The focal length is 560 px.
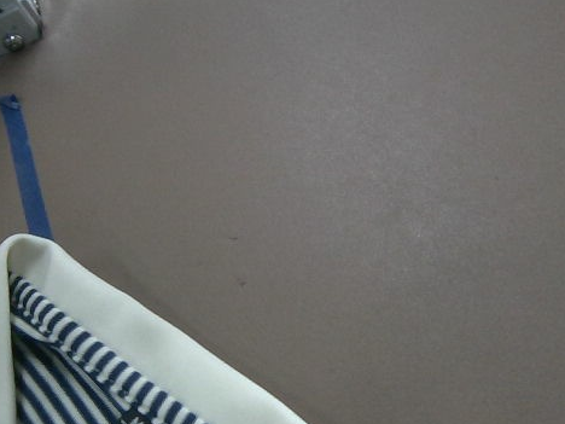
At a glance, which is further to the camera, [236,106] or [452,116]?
[236,106]

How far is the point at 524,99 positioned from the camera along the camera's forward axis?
0.245m

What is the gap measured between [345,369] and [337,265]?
42 mm

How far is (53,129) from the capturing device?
0.939 ft

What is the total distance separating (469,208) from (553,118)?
5.7 cm

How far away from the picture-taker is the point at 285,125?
0.262 m

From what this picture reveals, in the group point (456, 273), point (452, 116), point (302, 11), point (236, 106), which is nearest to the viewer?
point (456, 273)

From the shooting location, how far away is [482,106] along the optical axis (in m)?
0.248

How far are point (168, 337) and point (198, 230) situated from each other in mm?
51

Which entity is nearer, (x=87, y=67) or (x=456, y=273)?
(x=456, y=273)

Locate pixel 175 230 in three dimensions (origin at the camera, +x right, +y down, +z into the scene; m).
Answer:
(-0.047, 0.008, 0.244)

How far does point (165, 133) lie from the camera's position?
27.2 cm

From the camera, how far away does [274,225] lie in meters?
0.237

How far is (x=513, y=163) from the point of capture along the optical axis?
231mm

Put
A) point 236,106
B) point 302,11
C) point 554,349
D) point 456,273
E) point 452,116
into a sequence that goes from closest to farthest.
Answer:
point 554,349 < point 456,273 < point 452,116 < point 236,106 < point 302,11

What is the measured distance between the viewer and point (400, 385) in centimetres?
19.6

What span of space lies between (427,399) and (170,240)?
123 millimetres

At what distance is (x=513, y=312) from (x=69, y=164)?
8.25 inches

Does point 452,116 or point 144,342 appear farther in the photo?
point 452,116

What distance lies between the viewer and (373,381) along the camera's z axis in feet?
0.650

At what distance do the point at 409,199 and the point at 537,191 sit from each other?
5.0 centimetres

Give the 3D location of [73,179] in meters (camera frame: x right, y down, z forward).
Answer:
(-0.100, -0.016, 0.269)

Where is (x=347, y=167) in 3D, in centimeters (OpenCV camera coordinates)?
(2.8, -1.9, 24.4)
